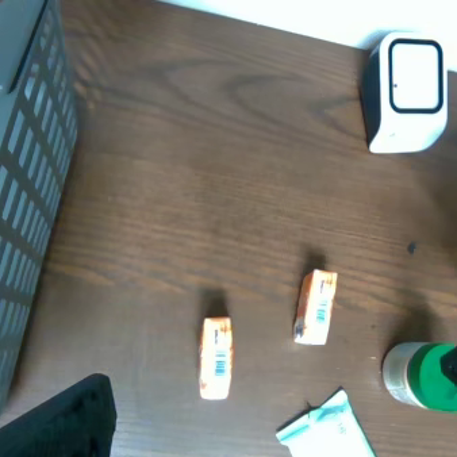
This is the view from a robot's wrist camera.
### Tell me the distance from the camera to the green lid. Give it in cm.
42.1

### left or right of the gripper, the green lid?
right

